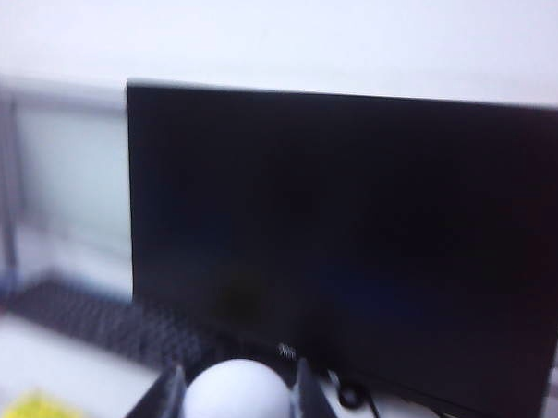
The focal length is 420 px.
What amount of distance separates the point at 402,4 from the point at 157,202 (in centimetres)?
40.2

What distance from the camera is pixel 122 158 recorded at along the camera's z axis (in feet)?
2.414

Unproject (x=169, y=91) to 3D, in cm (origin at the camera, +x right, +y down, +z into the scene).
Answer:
(-13.7, -14.7, 52.5)

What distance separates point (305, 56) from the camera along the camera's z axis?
57.4 centimetres

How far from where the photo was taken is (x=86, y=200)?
2.626 feet

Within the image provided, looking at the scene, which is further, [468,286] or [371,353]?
[371,353]

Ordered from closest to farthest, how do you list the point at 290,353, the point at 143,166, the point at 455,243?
the point at 455,243, the point at 290,353, the point at 143,166

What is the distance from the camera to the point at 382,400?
584 millimetres

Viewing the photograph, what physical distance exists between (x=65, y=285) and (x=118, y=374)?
27.6 centimetres

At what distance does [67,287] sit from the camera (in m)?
0.798

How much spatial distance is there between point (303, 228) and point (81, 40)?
554mm

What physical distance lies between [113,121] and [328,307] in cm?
49.4

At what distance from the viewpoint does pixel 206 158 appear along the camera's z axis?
1.705 ft

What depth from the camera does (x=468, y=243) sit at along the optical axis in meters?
0.398

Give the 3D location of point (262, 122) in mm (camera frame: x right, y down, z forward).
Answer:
(-18, -98, 472)

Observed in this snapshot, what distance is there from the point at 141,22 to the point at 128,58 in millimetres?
63

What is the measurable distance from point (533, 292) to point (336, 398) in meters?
0.315

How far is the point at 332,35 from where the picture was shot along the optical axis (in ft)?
1.813

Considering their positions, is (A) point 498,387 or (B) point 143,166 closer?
(A) point 498,387

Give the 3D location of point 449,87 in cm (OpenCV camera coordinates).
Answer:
(20.6, -14.7, 50.8)

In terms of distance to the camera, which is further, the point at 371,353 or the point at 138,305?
the point at 138,305

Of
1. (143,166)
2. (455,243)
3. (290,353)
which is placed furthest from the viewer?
(143,166)

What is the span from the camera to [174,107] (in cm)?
52.6
